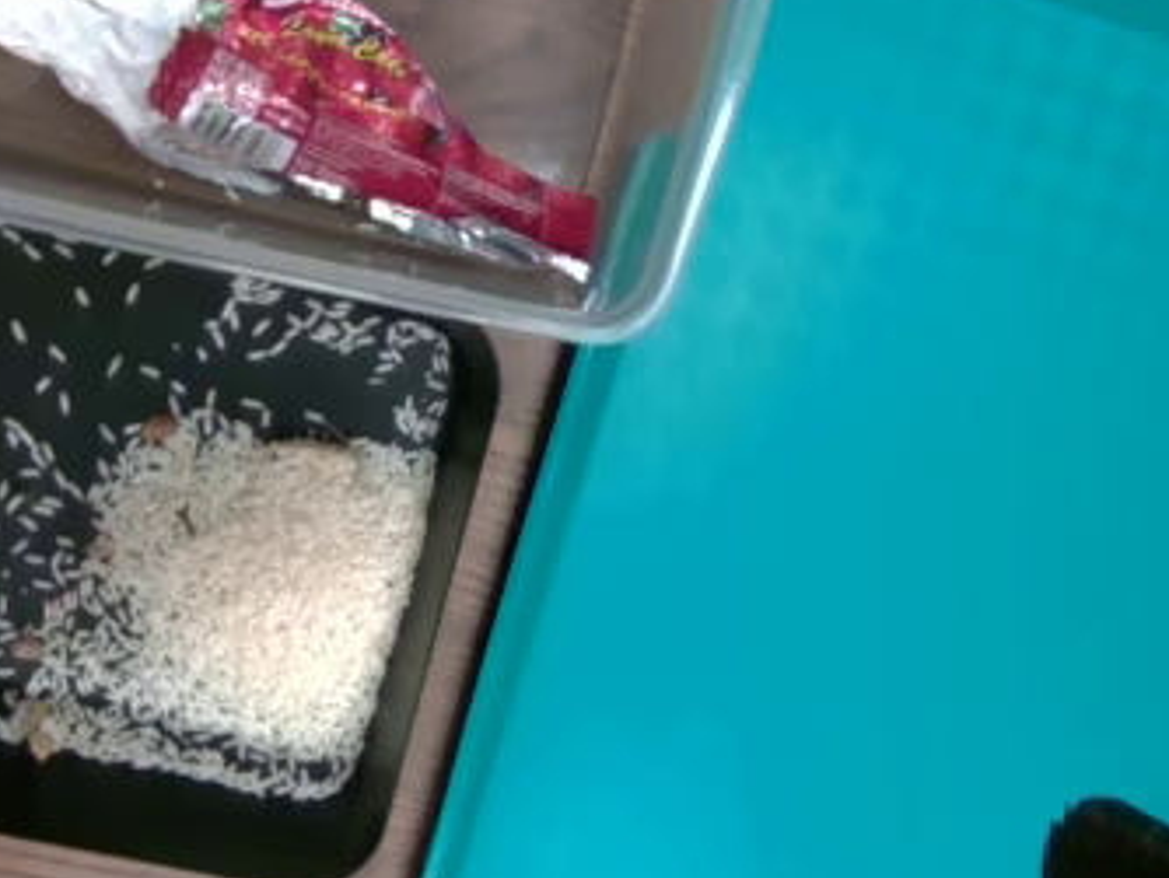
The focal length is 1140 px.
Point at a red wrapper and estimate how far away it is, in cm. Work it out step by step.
Location: (299, 89)
Edges: (197, 14), (558, 255)
Apparent span = sqrt((558 - 197)^2 + (255 - 14)^2) = 434 px
Actual span: about 12.1 cm
Distance = focal length * actual span / apparent span = 1140 * 12.1 / 434 = 31.8 cm
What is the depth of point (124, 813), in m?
0.374
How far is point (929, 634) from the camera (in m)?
0.397
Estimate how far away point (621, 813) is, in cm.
39.5
